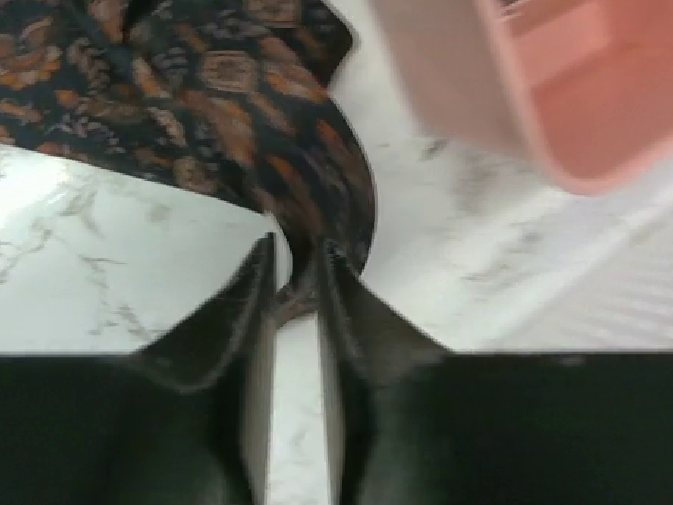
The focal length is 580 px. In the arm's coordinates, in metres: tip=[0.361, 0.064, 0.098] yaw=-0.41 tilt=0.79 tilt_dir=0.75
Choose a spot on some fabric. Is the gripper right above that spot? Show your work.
Fabric: pixel (63, 2)
Spot straight below the gripper: (223, 202)
Offset right in the picture ≈ -0.053 m
Offset up in the picture ≈ 0.071 m
Picture right, in the arm's axes = (cos(yaw), sin(yaw)) = (cos(-0.41), sin(-0.41)) = (0.917, -0.399)
Picture up, in the arm's axes = (-sin(yaw), cos(yaw)) = (0.399, 0.917)
Move = offset right × picture right + offset up × picture up = -0.053 × (0.917, -0.399) + 0.071 × (0.399, 0.917) = (-0.020, 0.086) m
New position = tip + move = (0.361, 0.064) + (-0.020, 0.086) = (0.341, 0.150) m
Distance to move = √((-0.020)² + 0.086²) = 0.088 m
Lined up (within 0.02 m)? 0.088 ≥ 0.02, so no
